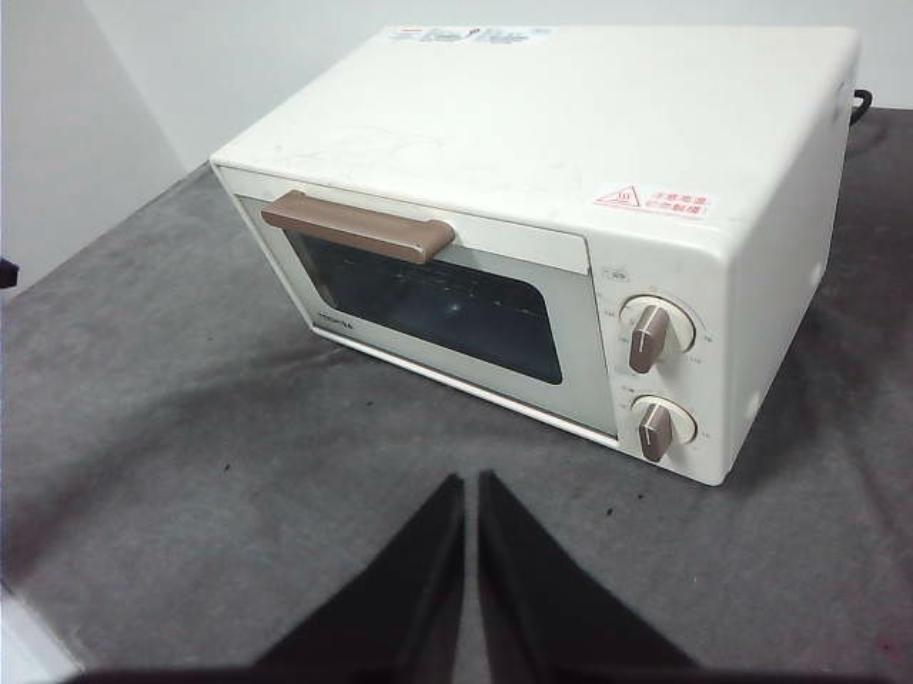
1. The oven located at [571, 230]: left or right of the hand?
Right.
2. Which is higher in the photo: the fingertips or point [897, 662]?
The fingertips.
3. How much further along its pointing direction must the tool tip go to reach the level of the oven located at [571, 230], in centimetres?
Approximately 18.8 centimetres.
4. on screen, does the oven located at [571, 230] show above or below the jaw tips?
Above.
